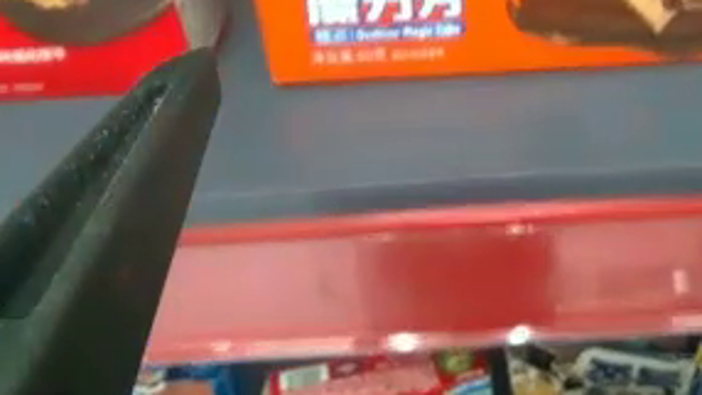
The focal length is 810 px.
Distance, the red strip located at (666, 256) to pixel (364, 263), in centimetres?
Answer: Approx. 7.9 cm
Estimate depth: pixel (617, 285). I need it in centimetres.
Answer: Approx. 21.2 cm
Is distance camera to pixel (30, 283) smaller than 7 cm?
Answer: No
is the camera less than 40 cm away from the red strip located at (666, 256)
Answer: Yes
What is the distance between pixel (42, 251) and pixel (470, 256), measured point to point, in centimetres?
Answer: Approx. 13.5 cm
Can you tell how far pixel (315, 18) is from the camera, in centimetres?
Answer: Approx. 23.2 cm
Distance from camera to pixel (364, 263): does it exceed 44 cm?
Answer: No
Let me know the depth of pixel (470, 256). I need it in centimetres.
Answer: Approx. 21.2 cm
